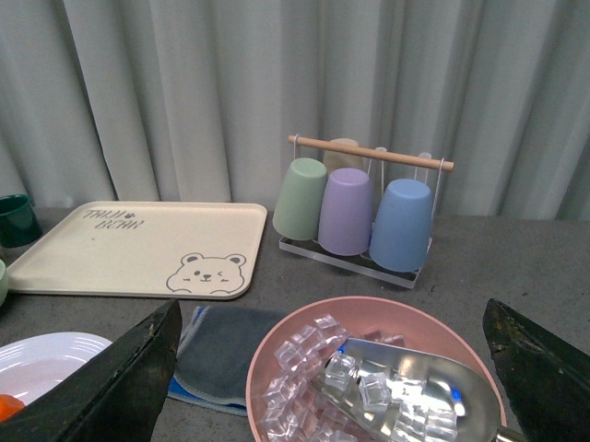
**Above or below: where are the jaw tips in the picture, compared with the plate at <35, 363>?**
Above.

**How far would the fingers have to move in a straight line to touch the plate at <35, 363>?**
Approx. 44.4 centimetres.

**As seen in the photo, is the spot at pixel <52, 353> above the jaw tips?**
No.

